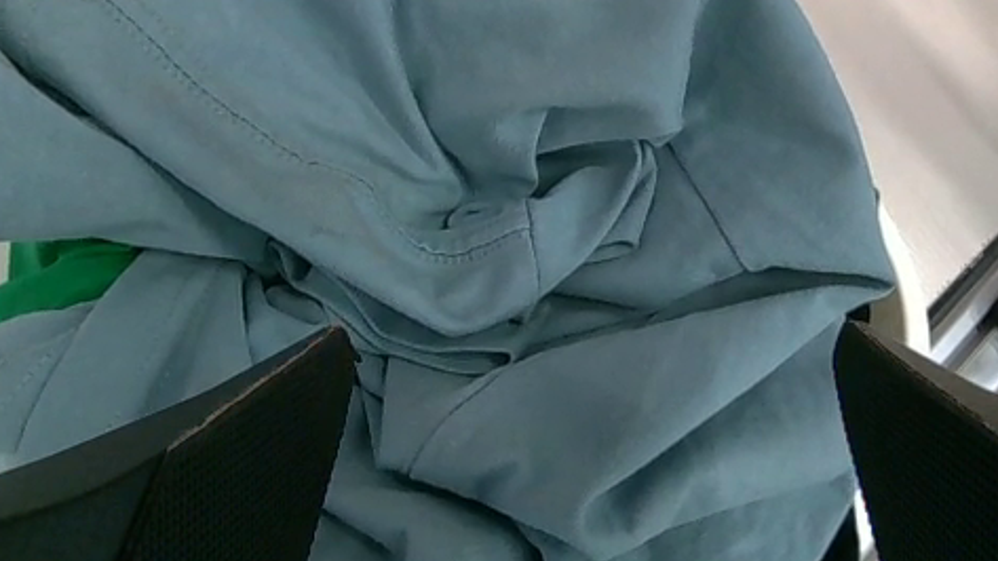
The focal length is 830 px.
Input: Does the grey-blue garment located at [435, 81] appear on the right-hand side relative to the gripper? Yes or no?
Output: No
Input: Advance the TCP 2 cm along its approach direction: would it remain short of the green cloth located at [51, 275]? Yes or no?
Output: Yes
Input: How far forward of the tool tip is the grey-blue garment, along the tool axis? I need it in cm. A rough figure will do.
Output: 10 cm
Input: How far do I shift left or right to line up with the green cloth? I need it in cm. A rough figure will do.
Output: Left by 15 cm
